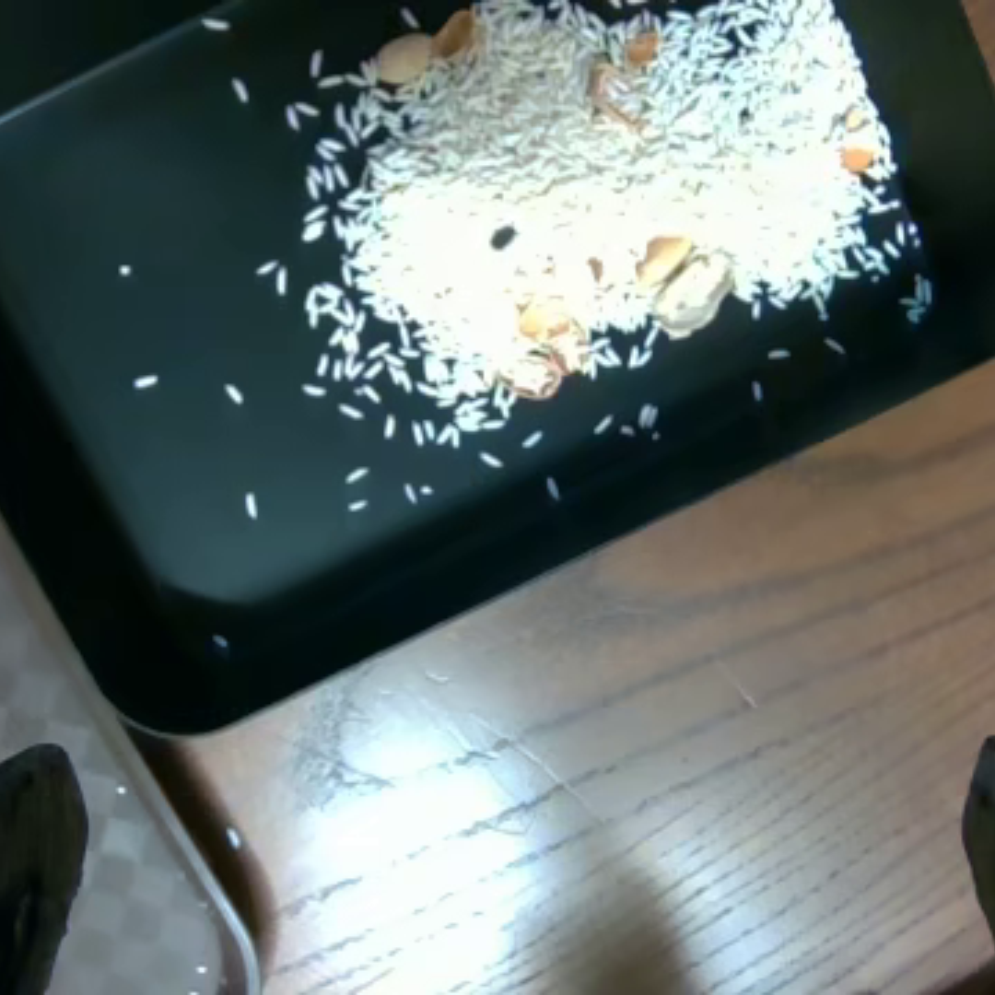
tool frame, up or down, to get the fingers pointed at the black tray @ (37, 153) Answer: up
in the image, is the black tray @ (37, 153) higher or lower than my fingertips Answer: higher
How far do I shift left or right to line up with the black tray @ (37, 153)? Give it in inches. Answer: 5.3 to the left
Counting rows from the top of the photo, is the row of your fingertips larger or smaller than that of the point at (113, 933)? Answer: smaller
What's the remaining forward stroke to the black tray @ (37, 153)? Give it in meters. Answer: 0.196
